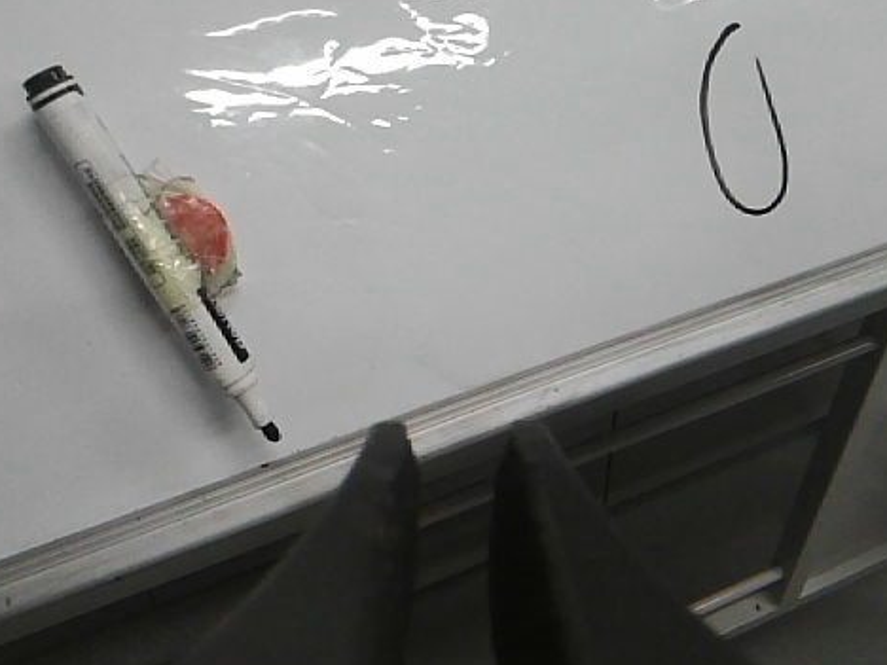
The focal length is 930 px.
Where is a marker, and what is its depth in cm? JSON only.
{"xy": [69, 122], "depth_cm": 27.8}
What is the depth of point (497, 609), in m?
0.108
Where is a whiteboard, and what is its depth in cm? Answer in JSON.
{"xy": [417, 36], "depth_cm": 33.3}
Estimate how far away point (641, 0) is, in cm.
35.8
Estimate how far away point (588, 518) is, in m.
0.090
